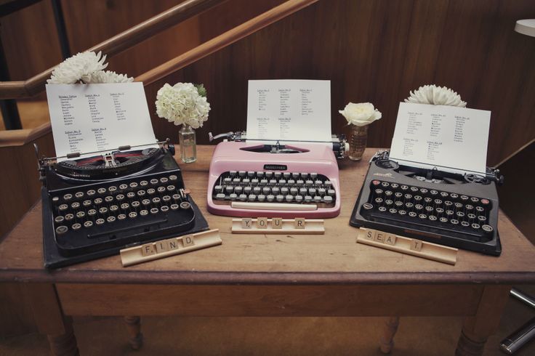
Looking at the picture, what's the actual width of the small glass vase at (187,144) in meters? 0.04
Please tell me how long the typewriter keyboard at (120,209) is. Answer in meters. 0.27
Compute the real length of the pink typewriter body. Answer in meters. 0.29
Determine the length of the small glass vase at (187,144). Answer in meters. 0.10
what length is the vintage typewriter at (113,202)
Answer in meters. 0.29
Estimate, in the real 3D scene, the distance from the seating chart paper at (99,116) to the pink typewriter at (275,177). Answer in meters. 0.41
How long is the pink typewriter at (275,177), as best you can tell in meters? 0.29
